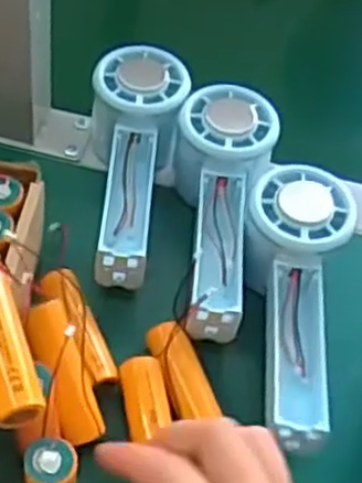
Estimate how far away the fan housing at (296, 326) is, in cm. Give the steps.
Edges: (319, 168), (283, 448)
Physical size ≈ 14.8 cm
Size in pixels = √((319 - 283)² + (448 - 168)²) = 282 px
Focal length ≈ 830 px
Distance from the camera = focal length × physical size / size in pixels = 830 × 14.8 / 282 = 43.6 cm
